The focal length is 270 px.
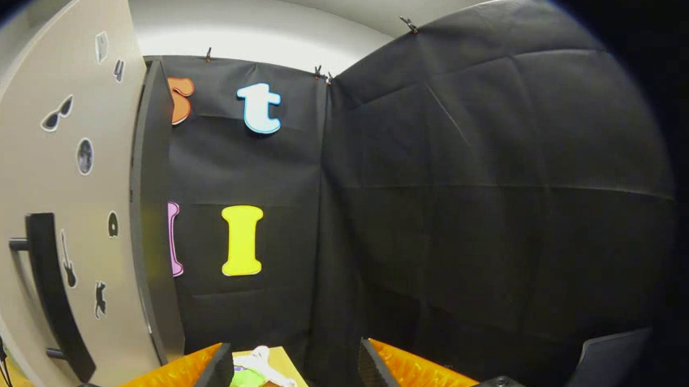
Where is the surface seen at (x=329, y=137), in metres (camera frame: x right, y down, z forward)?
(-0.058, -0.272, 1.085)

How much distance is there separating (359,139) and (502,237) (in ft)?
2.007

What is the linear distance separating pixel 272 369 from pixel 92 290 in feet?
1.876

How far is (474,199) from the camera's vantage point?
1.788 ft

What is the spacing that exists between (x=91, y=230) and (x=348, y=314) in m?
0.905

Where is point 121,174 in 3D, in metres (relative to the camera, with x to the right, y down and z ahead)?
(-0.312, -0.045, 0.269)

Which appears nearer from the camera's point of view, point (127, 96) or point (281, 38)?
point (127, 96)

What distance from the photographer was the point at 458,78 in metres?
0.569

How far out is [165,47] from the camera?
0.736 m

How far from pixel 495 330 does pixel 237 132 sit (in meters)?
1.056

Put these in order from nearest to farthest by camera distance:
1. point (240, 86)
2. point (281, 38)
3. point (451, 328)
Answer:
point (451, 328) < point (240, 86) < point (281, 38)

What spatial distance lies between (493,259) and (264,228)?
78.0 centimetres

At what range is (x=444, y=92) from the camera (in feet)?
2.006

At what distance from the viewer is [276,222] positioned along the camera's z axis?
38.11 inches

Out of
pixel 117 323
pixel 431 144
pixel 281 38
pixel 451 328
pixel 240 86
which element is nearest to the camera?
pixel 117 323

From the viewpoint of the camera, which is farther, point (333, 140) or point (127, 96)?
point (333, 140)

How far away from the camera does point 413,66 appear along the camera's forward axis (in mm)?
692

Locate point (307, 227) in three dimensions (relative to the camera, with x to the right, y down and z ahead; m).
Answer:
(-0.149, 0.159, 1.052)

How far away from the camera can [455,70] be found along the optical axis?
1.881 ft

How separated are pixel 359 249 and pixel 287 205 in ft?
1.133

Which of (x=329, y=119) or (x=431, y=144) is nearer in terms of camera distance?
(x=431, y=144)

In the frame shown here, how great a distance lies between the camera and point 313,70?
1153 mm

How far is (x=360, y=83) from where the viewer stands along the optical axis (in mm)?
926
